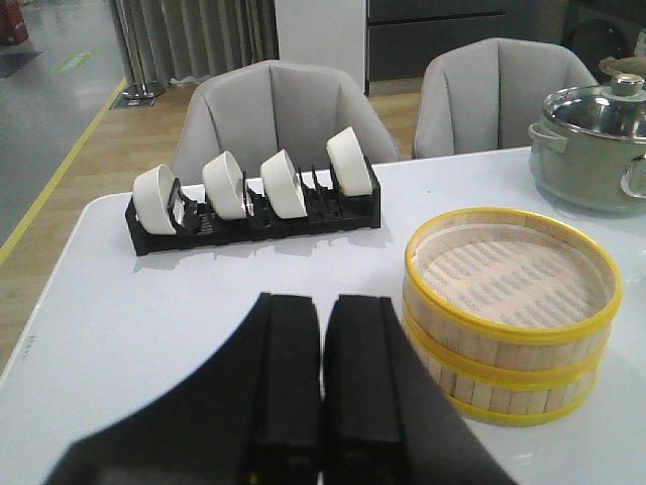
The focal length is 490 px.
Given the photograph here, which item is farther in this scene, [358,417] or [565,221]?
[565,221]

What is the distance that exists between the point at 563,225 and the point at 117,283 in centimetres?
61.4

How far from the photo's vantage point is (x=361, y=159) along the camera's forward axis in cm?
76.4

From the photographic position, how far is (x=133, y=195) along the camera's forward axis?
76.1 cm

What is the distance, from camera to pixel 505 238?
623 mm

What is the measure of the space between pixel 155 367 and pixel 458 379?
1.157 feet

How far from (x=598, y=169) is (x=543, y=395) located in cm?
43.3

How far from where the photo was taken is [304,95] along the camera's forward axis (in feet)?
3.587

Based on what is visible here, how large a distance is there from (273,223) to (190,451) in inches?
29.38

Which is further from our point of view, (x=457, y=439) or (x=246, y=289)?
(x=246, y=289)

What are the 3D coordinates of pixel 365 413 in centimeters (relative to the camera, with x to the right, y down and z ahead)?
(0.6, 3.0, 7.7)

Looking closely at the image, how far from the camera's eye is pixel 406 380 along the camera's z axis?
0.279 ft

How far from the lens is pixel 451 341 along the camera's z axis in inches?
19.35

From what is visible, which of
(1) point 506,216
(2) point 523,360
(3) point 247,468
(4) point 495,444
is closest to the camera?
(3) point 247,468

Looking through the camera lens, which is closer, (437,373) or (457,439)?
(457,439)

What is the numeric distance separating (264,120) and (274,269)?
1.538 feet

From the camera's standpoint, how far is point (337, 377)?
0.283 ft

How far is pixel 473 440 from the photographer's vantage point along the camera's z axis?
73 mm

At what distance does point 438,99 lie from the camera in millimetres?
1126

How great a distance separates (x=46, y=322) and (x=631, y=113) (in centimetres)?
95.3

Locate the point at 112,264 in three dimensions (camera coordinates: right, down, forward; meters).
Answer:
(-0.330, 0.069, 0.777)

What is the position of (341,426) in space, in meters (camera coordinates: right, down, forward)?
(0.003, 0.031, 0.075)

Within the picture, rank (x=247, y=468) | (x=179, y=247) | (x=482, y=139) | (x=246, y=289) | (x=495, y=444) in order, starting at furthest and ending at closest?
(x=482, y=139) > (x=179, y=247) > (x=246, y=289) > (x=495, y=444) > (x=247, y=468)
